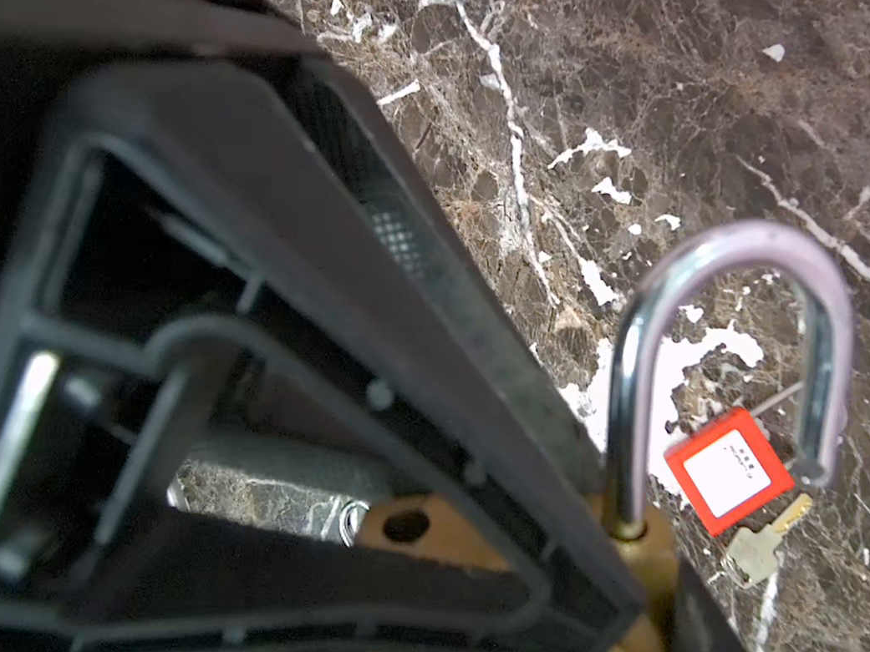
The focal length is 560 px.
Measured from the camera's view, what's the offset of the key at <765, 542> from the red padlock at <726, 469> in left/right, up/down and forward/back? Report lengths in metres. Count right and down and forward as positive.
(0.023, 0.036, 0.010)
Does the red padlock at <726, 469> have a width below 0.028 m?
nope
